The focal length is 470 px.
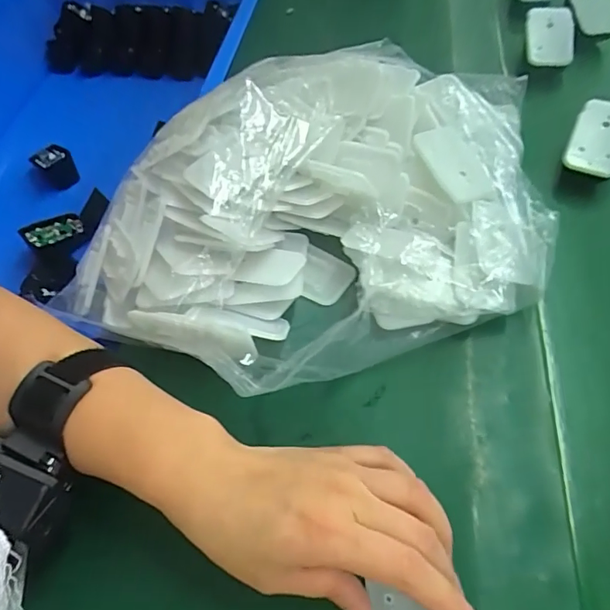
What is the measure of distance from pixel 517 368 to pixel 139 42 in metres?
0.668

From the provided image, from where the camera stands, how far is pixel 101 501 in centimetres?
25.7

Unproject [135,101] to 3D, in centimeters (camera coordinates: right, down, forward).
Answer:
(-26.8, -32.0, 74.5)

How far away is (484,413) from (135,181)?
0.986 feet

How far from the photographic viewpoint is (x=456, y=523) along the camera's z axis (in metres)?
0.267

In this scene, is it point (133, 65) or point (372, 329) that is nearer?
point (372, 329)

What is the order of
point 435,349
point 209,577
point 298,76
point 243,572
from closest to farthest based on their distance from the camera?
point 243,572
point 209,577
point 435,349
point 298,76

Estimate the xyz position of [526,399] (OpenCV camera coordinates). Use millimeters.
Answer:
(136, 58, 290)

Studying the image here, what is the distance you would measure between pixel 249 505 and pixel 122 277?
0.624ft

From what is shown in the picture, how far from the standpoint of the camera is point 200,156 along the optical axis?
0.337m

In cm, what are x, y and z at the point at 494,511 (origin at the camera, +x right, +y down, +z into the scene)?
(10.6, 11.5, 26.4)

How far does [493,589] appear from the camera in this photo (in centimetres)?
24.8

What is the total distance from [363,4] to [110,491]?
1.897 ft

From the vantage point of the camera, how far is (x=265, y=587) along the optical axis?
0.743 feet

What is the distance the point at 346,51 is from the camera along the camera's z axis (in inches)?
12.70

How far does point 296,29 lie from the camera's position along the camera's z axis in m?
0.604

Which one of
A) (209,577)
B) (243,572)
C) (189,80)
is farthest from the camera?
(189,80)

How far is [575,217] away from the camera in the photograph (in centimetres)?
60.9

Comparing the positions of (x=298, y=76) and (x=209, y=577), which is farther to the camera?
(x=298, y=76)

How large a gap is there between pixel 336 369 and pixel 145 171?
0.701 ft

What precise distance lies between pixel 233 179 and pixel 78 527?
0.759ft

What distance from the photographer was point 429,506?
0.764 feet

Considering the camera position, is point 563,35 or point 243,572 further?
point 563,35
